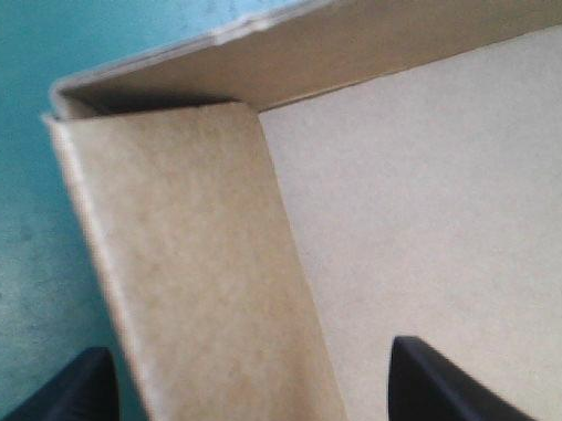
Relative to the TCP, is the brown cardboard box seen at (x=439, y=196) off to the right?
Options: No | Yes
Yes
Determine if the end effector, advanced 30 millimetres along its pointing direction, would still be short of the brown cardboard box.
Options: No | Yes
Yes
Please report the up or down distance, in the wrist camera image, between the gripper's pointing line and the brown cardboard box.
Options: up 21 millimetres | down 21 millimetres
up 21 millimetres
